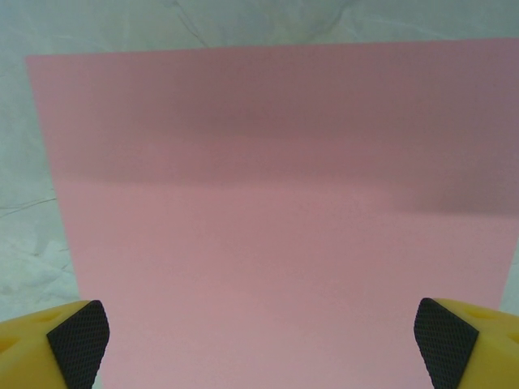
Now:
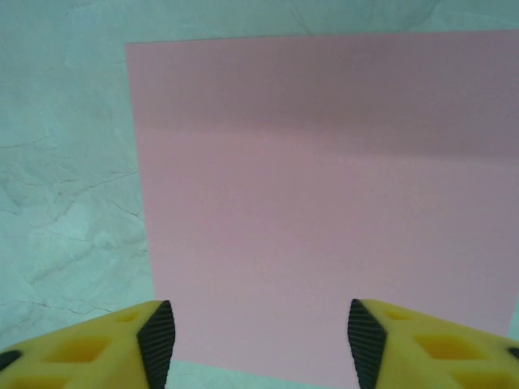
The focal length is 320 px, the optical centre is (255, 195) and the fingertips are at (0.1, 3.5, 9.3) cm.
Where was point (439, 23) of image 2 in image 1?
[350, 31]
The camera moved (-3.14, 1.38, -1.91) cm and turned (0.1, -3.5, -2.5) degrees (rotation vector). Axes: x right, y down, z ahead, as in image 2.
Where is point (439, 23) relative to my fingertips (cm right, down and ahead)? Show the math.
Match in image 1: (350, 31)
Lens distortion: small
Without the rotation = (350, 31) rotated by (-0.1, 3.5, 2.5) degrees = (379, 33)
Parallax in x = 379 - 439 = -60 px
Pixels from centre = 379 - 255 = 124 px
Depth = (focal length × move right - pixels from centre × move ahead) / parallax = (320 × (-3.14) - 124 × (-1.91)) / (-60) = (-1004.8 - (-236.84)) / (-60) = -767.96 / (-60) = 12.8 cm
Right of the camera ≈ 7.5 cm
Down from the camera ≈ -7.1 cm
From the fingertips = (right, down, depth) - fingertips = (7.5, -7.1, 12.8) - (0.1, 3.5, 9.3) = (7.4, -10.6, 3.5) cm
Would closing now pinch that exact spot? no
